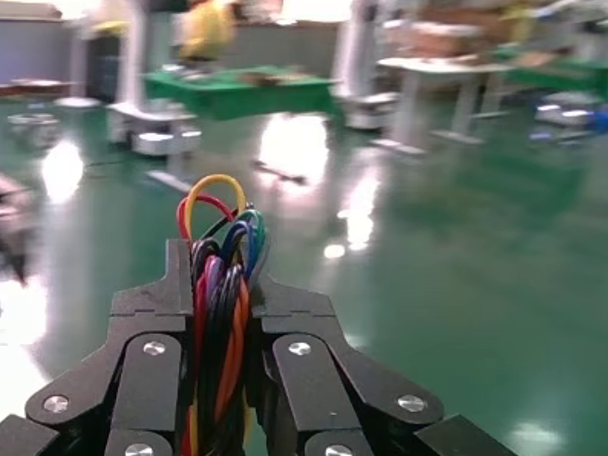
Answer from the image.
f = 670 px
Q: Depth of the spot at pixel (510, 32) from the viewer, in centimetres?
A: Roughly 516.6 cm.
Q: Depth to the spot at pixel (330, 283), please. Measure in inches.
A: 108.2 in from the camera.
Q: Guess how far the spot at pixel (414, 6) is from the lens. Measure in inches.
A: Looks like 175.9 in.
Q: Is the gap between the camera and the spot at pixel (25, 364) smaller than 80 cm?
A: no
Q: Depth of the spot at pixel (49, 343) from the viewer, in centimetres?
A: 196.6 cm from the camera.
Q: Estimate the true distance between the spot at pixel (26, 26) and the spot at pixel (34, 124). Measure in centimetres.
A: About 71.2 cm.
